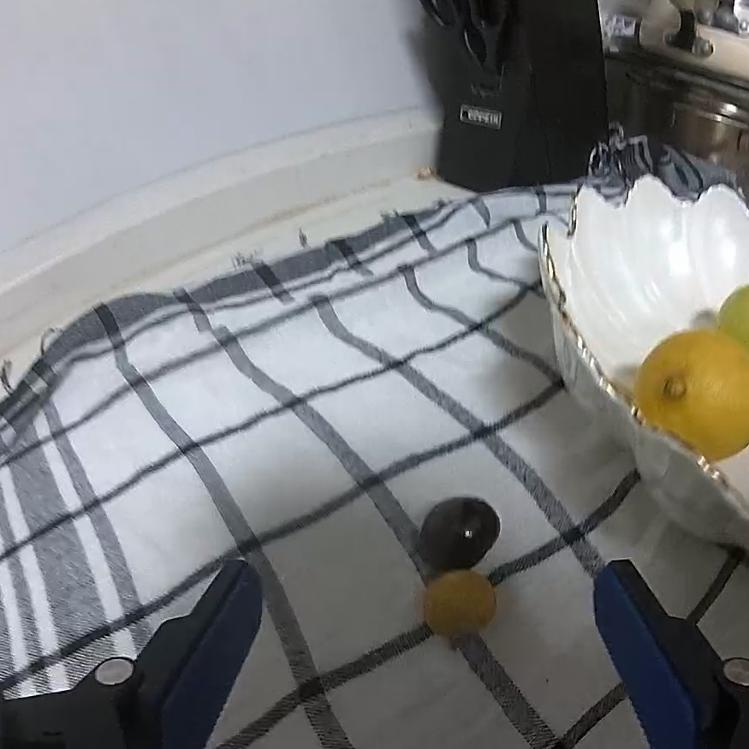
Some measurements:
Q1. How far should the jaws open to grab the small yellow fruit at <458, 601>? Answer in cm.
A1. roughly 2.3 centimeters

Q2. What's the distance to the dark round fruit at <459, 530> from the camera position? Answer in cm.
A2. roughly 17.2 centimeters

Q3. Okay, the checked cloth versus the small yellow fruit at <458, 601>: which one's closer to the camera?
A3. the small yellow fruit

